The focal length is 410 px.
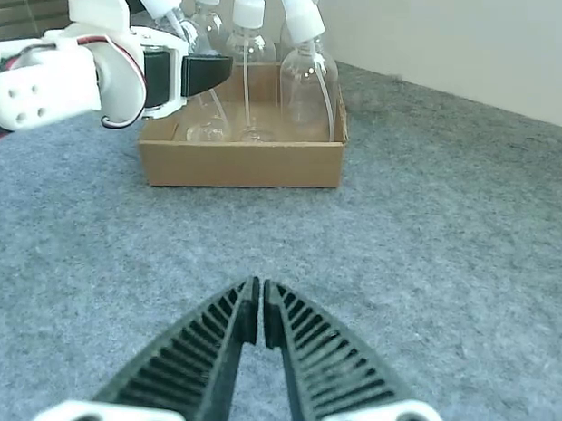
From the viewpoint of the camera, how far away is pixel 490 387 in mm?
201

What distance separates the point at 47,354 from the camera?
21.9cm

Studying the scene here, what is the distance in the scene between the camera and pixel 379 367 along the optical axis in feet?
0.29

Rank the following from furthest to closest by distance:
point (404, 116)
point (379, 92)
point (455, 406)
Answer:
point (379, 92) → point (404, 116) → point (455, 406)

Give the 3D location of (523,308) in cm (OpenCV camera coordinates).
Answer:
(14.1, 5.7, 23.5)

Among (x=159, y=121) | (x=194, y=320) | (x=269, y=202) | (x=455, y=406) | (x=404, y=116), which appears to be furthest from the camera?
(x=404, y=116)

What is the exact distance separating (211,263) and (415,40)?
1.116 feet

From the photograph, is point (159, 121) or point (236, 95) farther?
point (236, 95)

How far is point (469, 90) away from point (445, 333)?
305mm

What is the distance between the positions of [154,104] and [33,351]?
5.89 inches

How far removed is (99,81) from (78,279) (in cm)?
12.1

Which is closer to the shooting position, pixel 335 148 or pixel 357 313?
pixel 357 313

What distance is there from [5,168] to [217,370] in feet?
1.13

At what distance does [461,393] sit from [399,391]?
14.3 cm

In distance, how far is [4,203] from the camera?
1.030 feet

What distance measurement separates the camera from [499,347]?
0.713 feet

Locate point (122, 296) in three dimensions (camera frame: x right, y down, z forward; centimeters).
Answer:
(-9.4, 5.1, 24.7)

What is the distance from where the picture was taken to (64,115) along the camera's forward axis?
0.637 ft

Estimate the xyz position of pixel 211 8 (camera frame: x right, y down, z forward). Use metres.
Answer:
(-0.057, -0.168, 0.341)

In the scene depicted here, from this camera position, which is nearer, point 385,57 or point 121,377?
point 121,377

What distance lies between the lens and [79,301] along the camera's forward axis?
9.65 inches

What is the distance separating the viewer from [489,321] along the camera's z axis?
229 millimetres

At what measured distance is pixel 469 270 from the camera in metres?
0.26
